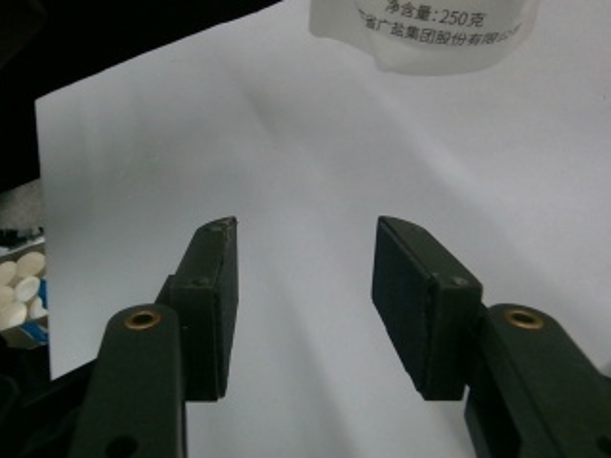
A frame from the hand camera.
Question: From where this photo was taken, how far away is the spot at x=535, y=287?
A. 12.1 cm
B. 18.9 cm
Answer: B. 18.9 cm

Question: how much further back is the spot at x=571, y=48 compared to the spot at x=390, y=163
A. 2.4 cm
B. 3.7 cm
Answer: B. 3.7 cm

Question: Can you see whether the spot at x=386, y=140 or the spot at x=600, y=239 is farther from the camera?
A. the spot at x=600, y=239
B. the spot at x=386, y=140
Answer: B. the spot at x=386, y=140

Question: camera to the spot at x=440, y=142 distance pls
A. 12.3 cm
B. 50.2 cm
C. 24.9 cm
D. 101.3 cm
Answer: C. 24.9 cm

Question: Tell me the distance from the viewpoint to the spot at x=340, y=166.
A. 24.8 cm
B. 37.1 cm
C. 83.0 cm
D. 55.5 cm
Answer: A. 24.8 cm

